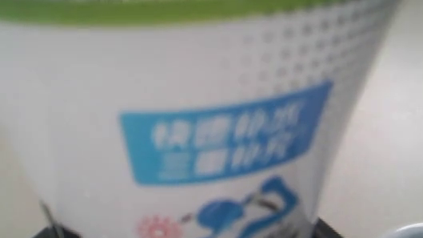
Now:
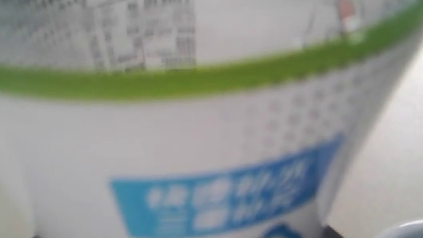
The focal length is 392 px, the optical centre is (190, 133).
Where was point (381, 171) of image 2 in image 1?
[382, 175]
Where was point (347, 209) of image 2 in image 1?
[348, 212]
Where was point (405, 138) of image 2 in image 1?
[405, 143]
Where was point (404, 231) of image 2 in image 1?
[405, 233]
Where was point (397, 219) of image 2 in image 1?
[398, 223]
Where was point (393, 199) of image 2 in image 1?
[393, 203]
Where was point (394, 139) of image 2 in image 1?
[394, 144]
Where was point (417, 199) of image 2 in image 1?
[417, 202]
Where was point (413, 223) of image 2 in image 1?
[414, 225]
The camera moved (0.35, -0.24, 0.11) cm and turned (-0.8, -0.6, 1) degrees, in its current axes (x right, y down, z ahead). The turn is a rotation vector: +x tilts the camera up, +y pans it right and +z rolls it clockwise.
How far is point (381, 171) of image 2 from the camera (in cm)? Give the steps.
Same point in image 1: (382, 175)
Lens distortion: small
Without the rotation = (382, 175) rotated by (0.8, 0.6, -1) degrees = (388, 166)
Parallax in x = 388 - 381 = 7 px, too small to triangulate
Depth ~ 19.2 cm
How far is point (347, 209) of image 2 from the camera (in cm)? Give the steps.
Same point in image 1: (348, 212)
Lens distortion: small
Without the rotation = (348, 212) rotated by (0.8, 0.6, -1) degrees = (354, 204)
Parallax in x = 354 - 347 = 7 px, too small to triangulate
Depth ~ 17.9 cm
